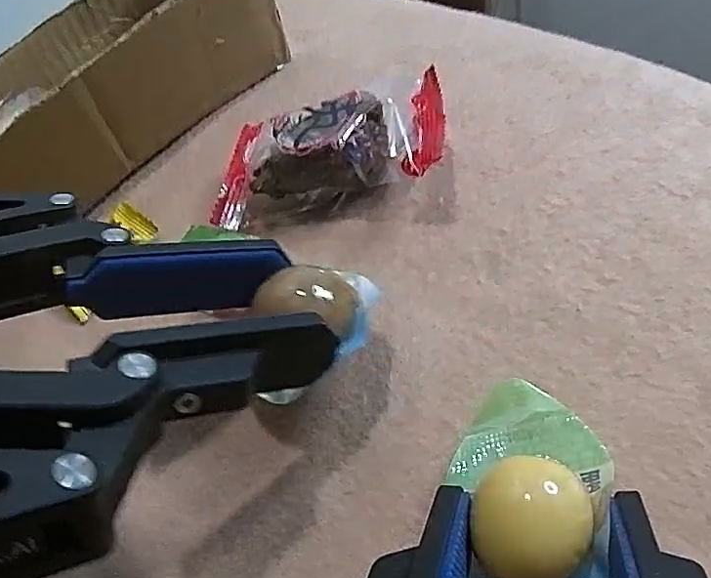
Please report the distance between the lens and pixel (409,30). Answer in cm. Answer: 28.7 cm
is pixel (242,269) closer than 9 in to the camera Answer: yes
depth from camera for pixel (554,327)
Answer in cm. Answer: 15.7 cm
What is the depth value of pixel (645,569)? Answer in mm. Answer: 79 mm
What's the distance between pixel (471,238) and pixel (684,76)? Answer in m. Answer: 0.123 m
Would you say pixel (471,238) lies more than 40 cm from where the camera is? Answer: no
